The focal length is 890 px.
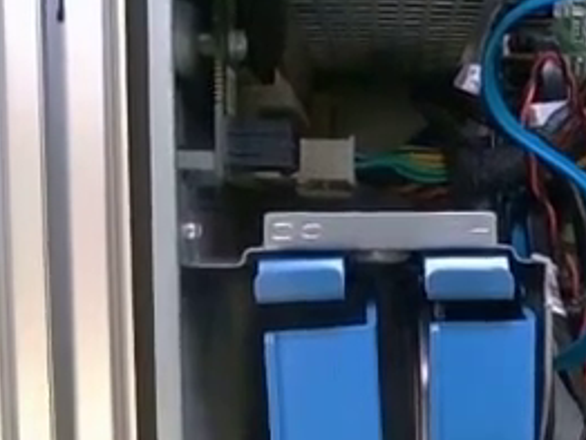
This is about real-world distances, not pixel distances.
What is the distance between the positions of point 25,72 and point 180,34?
0.605 ft

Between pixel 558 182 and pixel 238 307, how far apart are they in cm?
9.7

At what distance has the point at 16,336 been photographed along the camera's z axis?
0.331 meters

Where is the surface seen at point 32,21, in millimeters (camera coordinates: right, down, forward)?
(-89, -69, 335)

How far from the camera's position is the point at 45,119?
13.14 inches

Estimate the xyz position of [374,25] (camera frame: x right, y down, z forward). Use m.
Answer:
(0.021, -0.049, 0.229)

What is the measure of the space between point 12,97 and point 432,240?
8.40 inches

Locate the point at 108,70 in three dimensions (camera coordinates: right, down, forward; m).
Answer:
(-0.064, -0.052, 0.335)

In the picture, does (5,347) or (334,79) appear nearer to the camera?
(334,79)

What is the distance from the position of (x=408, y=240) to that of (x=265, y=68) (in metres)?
0.057

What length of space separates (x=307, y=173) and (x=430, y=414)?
0.243 feet

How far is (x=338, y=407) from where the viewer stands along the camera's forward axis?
0.166 meters

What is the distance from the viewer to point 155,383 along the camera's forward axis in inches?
6.26

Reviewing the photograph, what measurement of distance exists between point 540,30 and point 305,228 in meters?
0.153

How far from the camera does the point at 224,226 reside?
0.585 ft

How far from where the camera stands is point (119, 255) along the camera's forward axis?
332 millimetres

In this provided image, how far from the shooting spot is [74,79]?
335 millimetres

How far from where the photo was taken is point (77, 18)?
0.336 meters

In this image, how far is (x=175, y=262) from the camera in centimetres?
16.0

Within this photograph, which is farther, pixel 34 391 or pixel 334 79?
pixel 34 391
